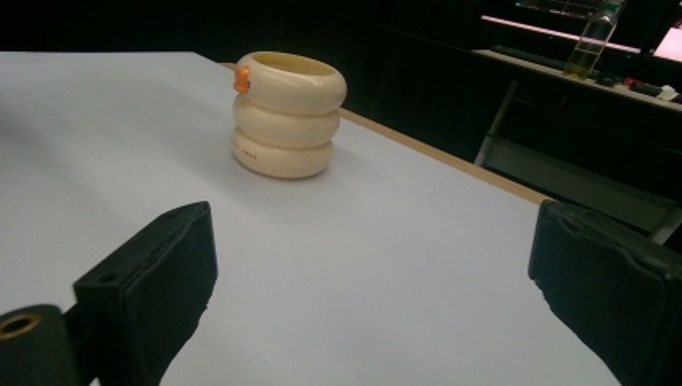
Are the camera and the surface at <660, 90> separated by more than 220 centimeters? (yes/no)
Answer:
No
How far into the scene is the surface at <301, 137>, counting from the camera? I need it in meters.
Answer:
0.31 meters
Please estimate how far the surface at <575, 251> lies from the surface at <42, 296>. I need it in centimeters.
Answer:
23 centimeters
